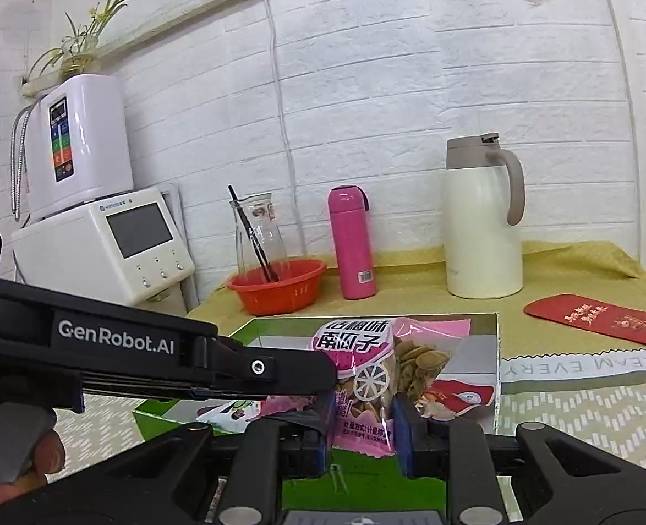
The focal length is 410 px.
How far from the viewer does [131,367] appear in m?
0.095

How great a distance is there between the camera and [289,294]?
696 millimetres

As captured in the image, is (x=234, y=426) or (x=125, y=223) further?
(x=125, y=223)

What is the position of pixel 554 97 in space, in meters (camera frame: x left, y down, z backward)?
(-0.403, -0.308, -0.607)

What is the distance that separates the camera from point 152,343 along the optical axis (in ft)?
0.328

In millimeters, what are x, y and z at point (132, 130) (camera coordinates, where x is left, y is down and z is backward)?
(489, -343, -933)

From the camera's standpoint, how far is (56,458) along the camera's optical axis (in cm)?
10.5

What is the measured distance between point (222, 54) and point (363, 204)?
476mm

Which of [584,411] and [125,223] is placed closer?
[584,411]

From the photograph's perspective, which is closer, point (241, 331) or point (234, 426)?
point (234, 426)

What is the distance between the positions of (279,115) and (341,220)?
0.892 ft

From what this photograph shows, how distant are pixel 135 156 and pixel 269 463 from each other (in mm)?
1041

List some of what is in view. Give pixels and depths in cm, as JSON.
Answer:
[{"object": "pink snack bag", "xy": [382, 375], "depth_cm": 13.9}]

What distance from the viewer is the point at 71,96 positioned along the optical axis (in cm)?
70.6

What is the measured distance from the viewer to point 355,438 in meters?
0.133

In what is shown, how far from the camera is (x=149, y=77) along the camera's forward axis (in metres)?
0.882

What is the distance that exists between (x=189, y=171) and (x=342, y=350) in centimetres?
85.3

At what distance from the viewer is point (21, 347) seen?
0.250 feet
